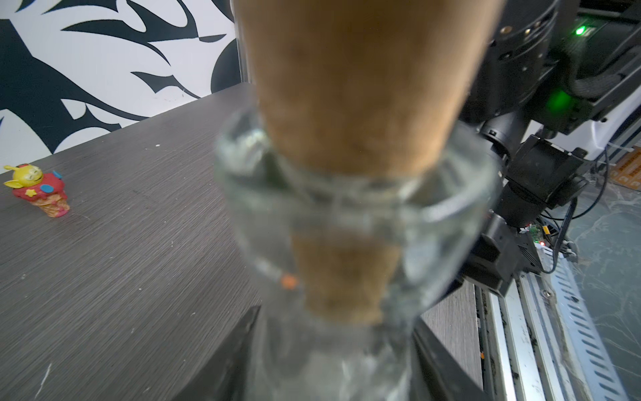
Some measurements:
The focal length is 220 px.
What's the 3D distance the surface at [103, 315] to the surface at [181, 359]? Approximately 9.6 centimeters.
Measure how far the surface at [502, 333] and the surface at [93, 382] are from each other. Approximately 42.1 centimeters.
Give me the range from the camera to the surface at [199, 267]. Approximately 27.8 centimeters.
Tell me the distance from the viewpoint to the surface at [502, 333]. Approximately 27.0 centimeters.
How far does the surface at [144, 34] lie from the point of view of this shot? Approximately 48.3 centimeters.
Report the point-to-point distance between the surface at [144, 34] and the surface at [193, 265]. Approximately 50.6 centimeters.
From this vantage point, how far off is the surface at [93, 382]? Approximately 19.4 centimeters.
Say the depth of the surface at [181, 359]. Approximately 21.2 centimeters.
